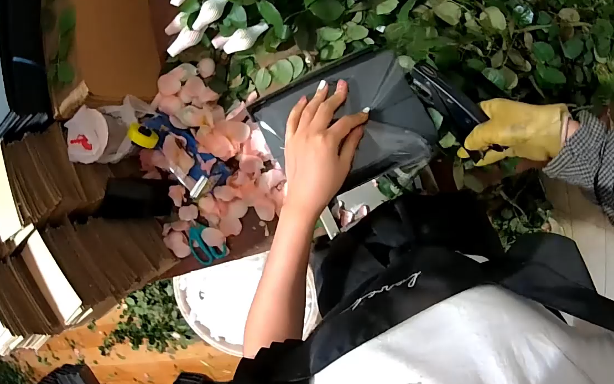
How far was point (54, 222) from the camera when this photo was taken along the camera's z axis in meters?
0.441

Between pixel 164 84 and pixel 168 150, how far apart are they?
131 millimetres

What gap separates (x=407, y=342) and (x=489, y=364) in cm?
6.3

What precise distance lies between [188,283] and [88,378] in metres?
1.460

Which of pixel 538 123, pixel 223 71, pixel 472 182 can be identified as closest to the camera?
pixel 538 123

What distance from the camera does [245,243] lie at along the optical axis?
0.668 meters

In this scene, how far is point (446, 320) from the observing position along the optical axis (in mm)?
214

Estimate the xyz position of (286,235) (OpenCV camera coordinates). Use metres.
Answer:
(-0.025, 0.054, 0.418)

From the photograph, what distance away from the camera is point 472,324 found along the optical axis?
200mm

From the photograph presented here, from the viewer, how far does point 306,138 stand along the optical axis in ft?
1.360

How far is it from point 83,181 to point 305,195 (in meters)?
0.402

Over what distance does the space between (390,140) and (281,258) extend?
8.20 inches

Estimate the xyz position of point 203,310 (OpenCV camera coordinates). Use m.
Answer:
(-0.403, 0.455, 1.218)

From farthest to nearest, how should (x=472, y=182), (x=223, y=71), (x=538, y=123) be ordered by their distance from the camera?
(x=223, y=71) → (x=472, y=182) → (x=538, y=123)

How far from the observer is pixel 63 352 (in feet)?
5.980

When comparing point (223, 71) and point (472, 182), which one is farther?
point (223, 71)

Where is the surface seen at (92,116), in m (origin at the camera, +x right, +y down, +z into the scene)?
(-0.356, -0.127, 0.473)

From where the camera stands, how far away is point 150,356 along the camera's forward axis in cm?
177.6

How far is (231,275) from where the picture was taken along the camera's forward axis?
1.186 meters

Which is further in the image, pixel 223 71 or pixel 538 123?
pixel 223 71

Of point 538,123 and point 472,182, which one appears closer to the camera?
point 538,123

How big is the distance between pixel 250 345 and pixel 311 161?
255 mm

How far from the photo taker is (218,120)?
24.03 inches
